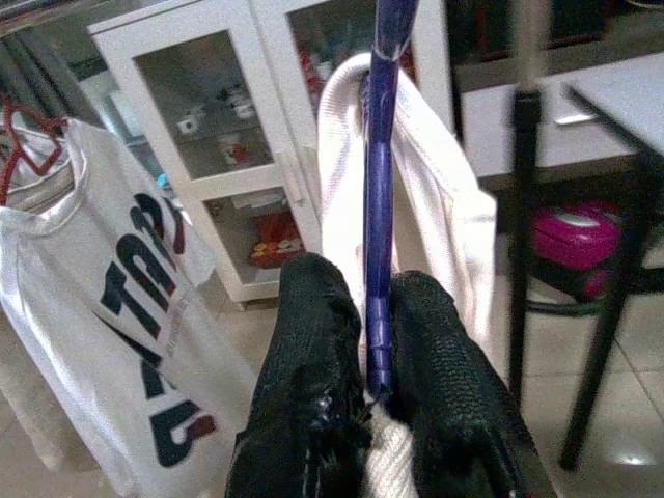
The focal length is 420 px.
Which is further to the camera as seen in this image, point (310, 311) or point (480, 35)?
point (480, 35)

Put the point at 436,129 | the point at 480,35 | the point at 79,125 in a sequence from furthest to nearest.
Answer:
the point at 480,35
the point at 79,125
the point at 436,129

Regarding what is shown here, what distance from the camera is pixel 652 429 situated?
811mm

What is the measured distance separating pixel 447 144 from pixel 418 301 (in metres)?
0.07

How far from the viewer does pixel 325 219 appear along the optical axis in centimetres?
11.5

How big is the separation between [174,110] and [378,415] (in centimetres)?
107.1

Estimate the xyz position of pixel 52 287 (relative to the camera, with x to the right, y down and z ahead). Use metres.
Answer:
(-0.251, 0.038, 0.368)

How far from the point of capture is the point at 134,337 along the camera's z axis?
1.487 feet

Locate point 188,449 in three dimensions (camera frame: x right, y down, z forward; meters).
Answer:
(-0.160, 0.225, 0.454)

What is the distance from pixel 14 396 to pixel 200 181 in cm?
72.7

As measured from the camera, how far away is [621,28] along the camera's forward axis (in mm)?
836

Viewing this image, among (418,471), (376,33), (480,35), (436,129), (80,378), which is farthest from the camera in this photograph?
(480,35)

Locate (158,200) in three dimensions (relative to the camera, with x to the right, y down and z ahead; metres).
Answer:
(-0.260, -0.067, 0.612)

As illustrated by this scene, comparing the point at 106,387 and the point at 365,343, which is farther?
the point at 106,387

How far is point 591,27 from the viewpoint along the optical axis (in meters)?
0.83

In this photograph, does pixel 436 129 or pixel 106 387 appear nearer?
pixel 436 129

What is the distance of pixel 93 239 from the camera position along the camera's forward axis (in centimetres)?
44.7

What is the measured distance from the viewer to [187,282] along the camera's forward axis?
2.000 feet

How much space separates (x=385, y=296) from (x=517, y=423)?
37 mm

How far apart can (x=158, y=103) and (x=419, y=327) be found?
1048mm

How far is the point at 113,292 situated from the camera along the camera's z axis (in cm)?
44.9

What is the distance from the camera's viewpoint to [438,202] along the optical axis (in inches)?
5.01

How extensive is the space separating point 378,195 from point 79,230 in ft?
1.42
